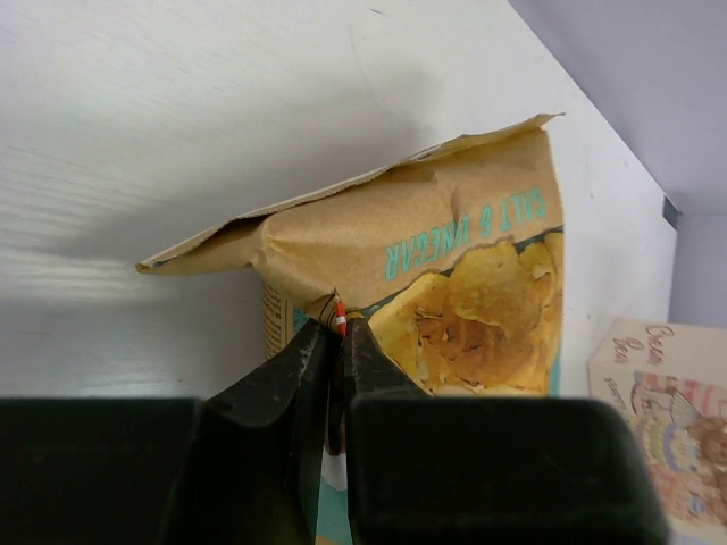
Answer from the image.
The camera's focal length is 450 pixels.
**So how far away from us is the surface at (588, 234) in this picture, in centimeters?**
47.5

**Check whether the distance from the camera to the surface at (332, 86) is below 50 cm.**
Yes.

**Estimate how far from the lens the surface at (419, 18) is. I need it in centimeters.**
26.3

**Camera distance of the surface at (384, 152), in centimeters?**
25.0

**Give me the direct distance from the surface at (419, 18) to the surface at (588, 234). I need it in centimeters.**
31.9

